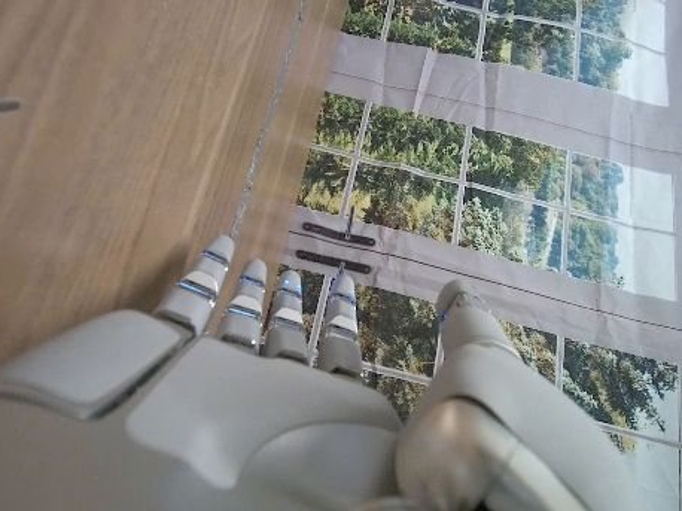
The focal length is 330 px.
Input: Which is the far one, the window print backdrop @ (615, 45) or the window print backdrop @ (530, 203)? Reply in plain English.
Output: The window print backdrop @ (615, 45) lies farther out.
